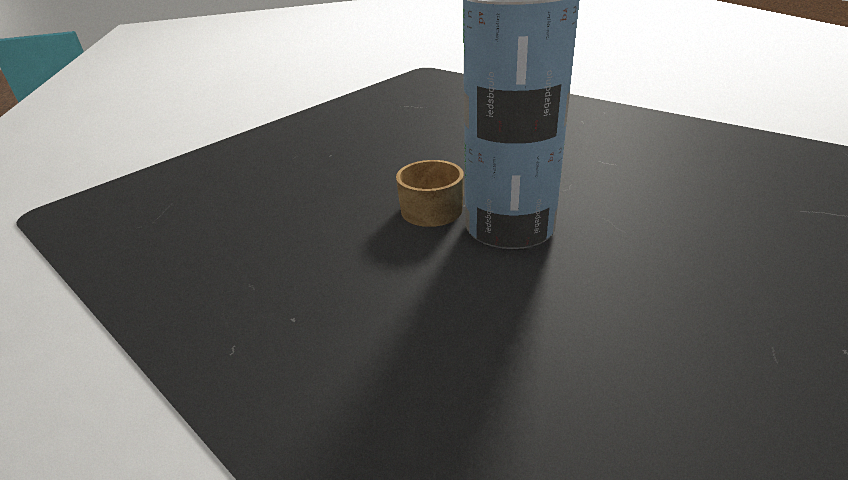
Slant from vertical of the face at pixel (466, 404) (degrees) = 90°
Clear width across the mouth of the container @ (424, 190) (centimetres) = 3.7 cm
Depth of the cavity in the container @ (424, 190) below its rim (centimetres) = 2.0 cm
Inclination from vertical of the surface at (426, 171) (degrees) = 2°
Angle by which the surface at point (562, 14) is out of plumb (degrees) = 0°
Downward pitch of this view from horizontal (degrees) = 34°
